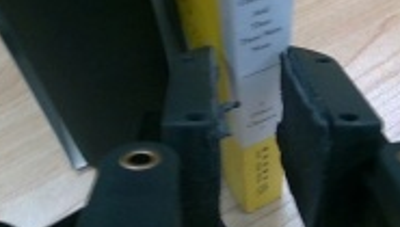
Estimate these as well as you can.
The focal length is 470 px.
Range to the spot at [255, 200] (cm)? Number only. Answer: 14.9
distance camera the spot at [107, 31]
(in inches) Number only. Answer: 4.9
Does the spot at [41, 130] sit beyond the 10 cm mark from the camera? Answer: Yes
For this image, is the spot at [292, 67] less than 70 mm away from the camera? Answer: No
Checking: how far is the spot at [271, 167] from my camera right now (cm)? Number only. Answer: 14.0
